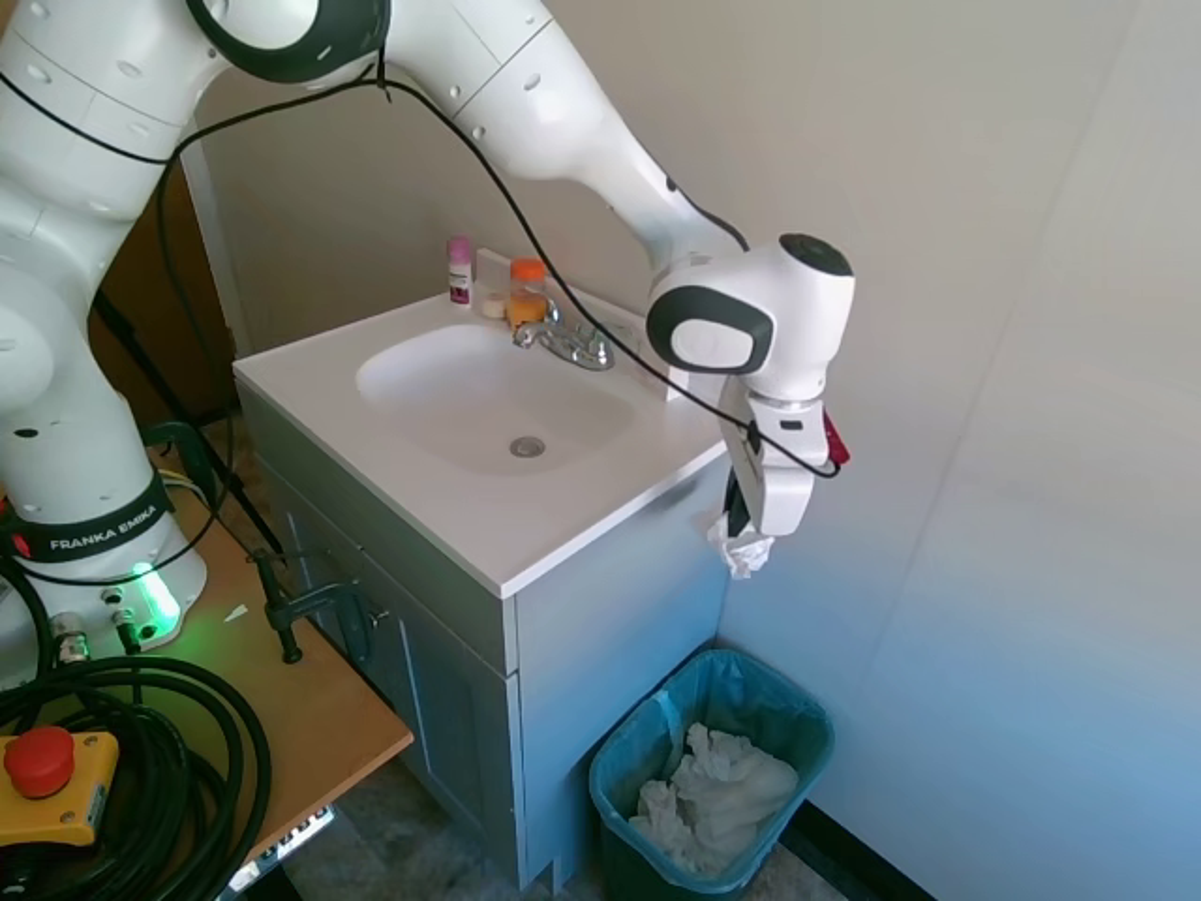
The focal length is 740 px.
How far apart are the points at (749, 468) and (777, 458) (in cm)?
7.3
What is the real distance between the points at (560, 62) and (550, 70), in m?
0.010
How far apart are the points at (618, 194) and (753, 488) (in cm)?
30.3
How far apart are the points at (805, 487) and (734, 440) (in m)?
0.125
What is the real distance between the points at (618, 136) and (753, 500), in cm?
35.1
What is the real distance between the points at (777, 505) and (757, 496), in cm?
2.9
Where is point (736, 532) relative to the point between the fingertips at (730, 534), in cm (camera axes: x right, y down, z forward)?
0.4, -0.4, -1.4
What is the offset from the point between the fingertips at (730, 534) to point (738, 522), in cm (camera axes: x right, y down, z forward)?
0.3, -1.5, -2.8
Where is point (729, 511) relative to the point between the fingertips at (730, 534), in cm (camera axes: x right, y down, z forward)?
-0.6, -2.8, -2.4
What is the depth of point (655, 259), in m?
0.696
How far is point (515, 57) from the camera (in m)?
0.503
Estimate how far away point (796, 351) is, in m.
0.638
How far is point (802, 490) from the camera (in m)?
0.672
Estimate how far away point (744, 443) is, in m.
0.748
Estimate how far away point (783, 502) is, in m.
0.675
